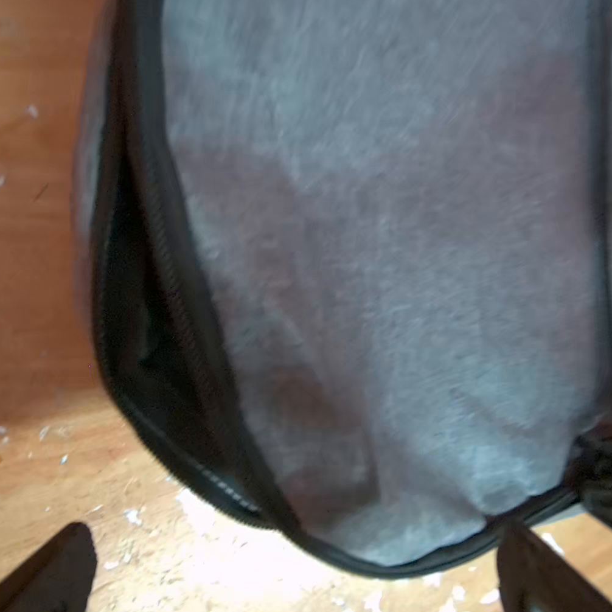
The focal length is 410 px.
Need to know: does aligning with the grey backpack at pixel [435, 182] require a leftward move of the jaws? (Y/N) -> N
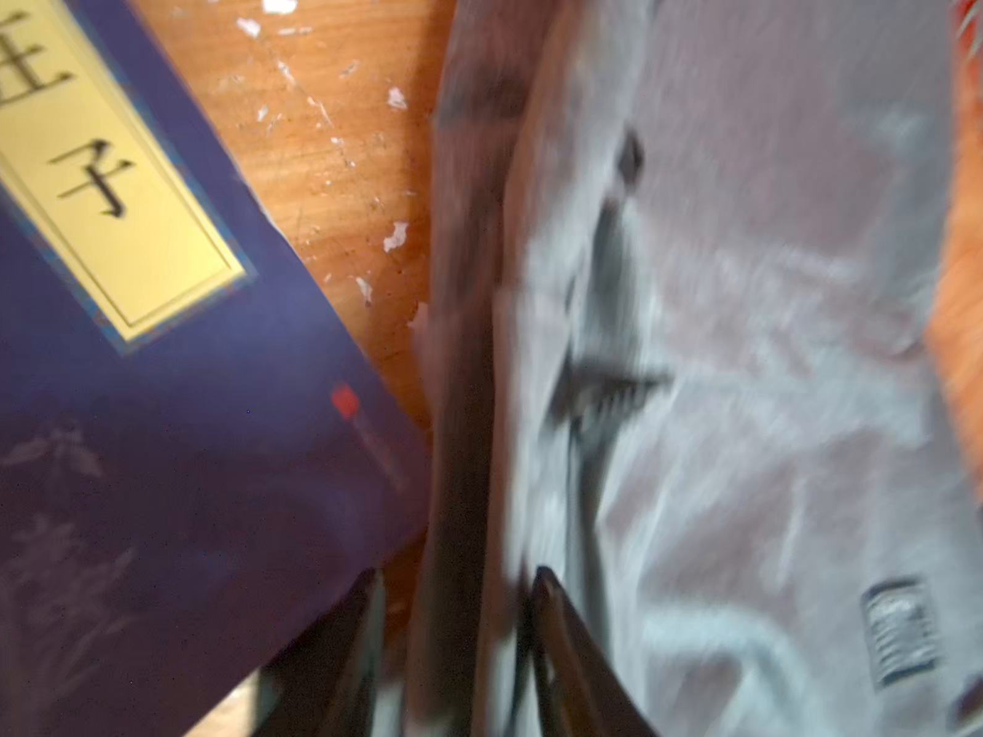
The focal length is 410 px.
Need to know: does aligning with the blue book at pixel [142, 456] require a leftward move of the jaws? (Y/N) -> Y
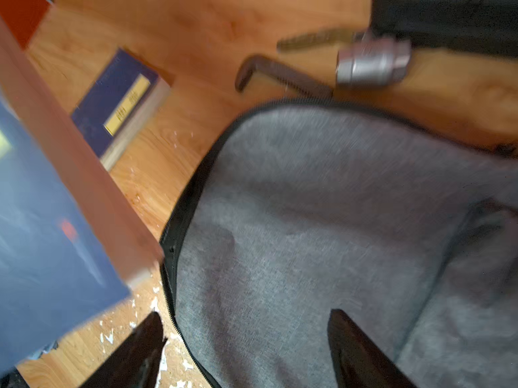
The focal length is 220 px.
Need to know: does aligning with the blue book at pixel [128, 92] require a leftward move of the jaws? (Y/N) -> Y
